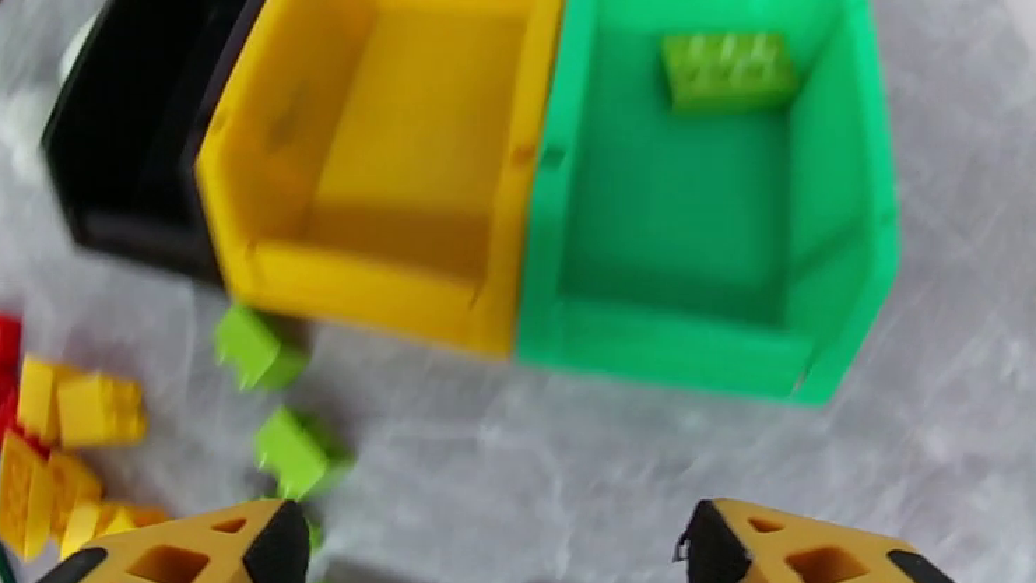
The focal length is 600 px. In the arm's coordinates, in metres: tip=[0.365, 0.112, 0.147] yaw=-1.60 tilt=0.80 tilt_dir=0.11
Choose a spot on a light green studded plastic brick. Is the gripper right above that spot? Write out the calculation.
Light green studded plastic brick: pixel (264, 360)
Going straight down, the gripper lands at: (546, 473)
Error right in the image ≈ -0.109 m
Error up in the image ≈ 0.044 m
Image right, in the arm's axes = (cos(yaw), sin(yaw)) = (cos(-1.60), sin(-1.60)) = (-0.029, -1.000)
Image up, in the arm's axes = (-sin(yaw), cos(yaw)) = (1.000, -0.029)
Move = error right × image right + error up × image up = -0.109 × (-0.029, -1.000) + 0.044 × (1.000, -0.029) = (0.047, 0.108) m
New position = tip + move = (0.365, 0.112) + (0.047, 0.108) = (0.412, 0.220) m
Length of the move = √(0.047² + 0.108²) = 0.118 m
Lined up (within 0.02 m)? 0.118 ≥ 0.02, so no
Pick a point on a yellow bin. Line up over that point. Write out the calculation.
Yellow bin: pixel (365, 162)
Going straight down, the gripper lands at: (546, 473)
Error right in the image ≈ -0.079 m
Error up in the image ≈ 0.138 m
Image right, in the arm's axes = (cos(yaw), sin(yaw)) = (cos(-1.60), sin(-1.60)) = (-0.029, -1.000)
Image up, in the arm's axes = (-sin(yaw), cos(yaw)) = (1.000, -0.029)
Move = error right × image right + error up × image up = -0.079 × (-0.029, -1.000) + 0.138 × (1.000, -0.029) = (0.140, 0.075) m
New position = tip + move = (0.365, 0.112) + (0.140, 0.075) = (0.505, 0.187) m
Length of the move = √(0.140² + 0.075²) = 0.159 m
Lined up already (within 0.02 m)? 0.159 ≥ 0.02, so no
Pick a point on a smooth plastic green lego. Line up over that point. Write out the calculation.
Smooth plastic green lego: pixel (715, 70)
Going straight down, the gripper lands at: (546, 473)
Error right in the image ≈ 0.082 m
Error up in the image ≈ 0.164 m
Image right, in the arm's axes = (cos(yaw), sin(yaw)) = (cos(-1.60), sin(-1.60)) = (-0.029, -1.000)
Image up, in the arm's axes = (-sin(yaw), cos(yaw)) = (1.000, -0.029)
Move = error right × image right + error up × image up = 0.082 × (-0.029, -1.000) + 0.164 × (1.000, -0.029) = (0.162, -0.087) m
New position = tip + move = (0.365, 0.112) + (0.162, -0.087) = (0.527, 0.025) m
Length of the move = √(0.162² + (-0.087)²) = 0.184 m
Lined up already (within 0.02 m)? 0.184 ≥ 0.02, so no
